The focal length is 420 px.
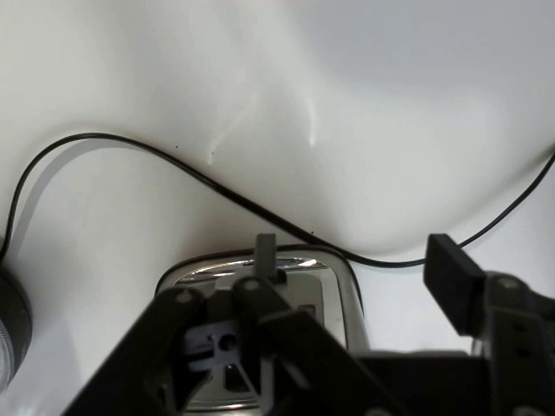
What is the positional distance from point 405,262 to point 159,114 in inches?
9.76

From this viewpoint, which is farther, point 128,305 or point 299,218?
point 128,305

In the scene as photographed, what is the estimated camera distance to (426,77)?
32.9 centimetres

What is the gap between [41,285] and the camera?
384 millimetres

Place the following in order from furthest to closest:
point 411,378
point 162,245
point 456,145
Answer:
point 162,245 → point 456,145 → point 411,378

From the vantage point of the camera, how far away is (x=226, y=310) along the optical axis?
4.64 inches

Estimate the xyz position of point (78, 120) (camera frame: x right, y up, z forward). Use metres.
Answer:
(-0.156, 0.069, 0.332)

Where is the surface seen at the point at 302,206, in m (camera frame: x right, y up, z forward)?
(0.021, 0.001, 0.364)

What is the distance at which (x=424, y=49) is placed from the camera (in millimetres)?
322

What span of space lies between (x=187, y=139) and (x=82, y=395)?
0.903ft

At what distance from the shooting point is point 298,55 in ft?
1.051

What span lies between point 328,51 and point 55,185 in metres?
0.245

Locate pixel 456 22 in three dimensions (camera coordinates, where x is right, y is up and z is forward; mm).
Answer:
(133, 138, 316)

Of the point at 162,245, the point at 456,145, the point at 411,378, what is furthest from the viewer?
the point at 162,245

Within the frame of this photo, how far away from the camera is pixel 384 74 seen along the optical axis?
0.328 metres

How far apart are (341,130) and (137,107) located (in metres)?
0.162

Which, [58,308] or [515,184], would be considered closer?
[515,184]

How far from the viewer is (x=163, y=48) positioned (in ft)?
1.034

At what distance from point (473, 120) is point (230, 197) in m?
0.207

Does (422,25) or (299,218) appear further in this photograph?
(299,218)

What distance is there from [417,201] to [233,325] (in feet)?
0.939

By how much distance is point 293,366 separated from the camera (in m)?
0.085

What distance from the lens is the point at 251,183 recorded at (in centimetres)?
35.4
